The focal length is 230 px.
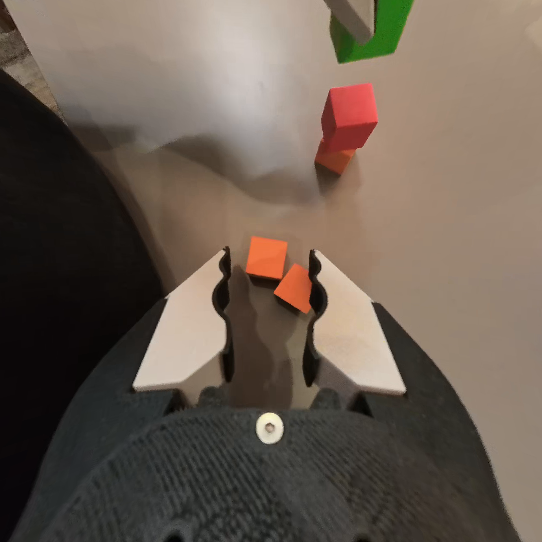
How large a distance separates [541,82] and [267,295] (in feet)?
0.937

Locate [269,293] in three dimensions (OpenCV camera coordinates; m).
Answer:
(-0.001, 0.017, 0.174)

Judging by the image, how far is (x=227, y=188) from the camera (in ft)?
0.601

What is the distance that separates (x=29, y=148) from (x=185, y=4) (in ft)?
0.620

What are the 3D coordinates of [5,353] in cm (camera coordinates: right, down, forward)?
(-10.1, 3.1, 8.7)

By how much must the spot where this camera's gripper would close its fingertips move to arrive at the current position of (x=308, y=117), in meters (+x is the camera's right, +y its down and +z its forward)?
(0.031, -0.113, 0.036)

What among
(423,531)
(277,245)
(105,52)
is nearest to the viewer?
(423,531)

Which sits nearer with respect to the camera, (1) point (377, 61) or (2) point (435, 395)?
(2) point (435, 395)

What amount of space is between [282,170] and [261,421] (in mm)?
176

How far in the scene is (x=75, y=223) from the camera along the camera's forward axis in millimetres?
131

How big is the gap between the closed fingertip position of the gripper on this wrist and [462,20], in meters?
0.261

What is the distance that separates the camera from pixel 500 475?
0.158m

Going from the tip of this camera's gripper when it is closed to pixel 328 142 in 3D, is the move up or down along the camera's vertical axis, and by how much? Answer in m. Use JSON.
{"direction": "up", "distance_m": 0.070}

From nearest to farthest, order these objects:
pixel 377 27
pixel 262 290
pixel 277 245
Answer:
pixel 377 27, pixel 277 245, pixel 262 290

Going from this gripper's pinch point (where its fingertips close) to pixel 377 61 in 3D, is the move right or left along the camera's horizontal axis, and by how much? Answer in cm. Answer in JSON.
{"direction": "right", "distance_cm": 9.0}

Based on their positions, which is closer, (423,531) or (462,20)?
(423,531)

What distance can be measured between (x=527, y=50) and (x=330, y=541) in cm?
34.3

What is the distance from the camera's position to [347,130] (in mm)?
136

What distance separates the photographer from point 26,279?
104 millimetres

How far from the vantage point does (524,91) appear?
0.613 feet

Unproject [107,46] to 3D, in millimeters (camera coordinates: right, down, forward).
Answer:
(-140, -194, 196)

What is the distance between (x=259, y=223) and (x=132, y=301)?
4.07 inches

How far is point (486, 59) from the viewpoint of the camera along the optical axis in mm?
190

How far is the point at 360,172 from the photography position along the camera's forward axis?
18.3 centimetres

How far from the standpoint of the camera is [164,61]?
0.194 meters

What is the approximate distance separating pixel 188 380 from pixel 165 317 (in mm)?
29

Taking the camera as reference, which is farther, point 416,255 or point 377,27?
point 416,255
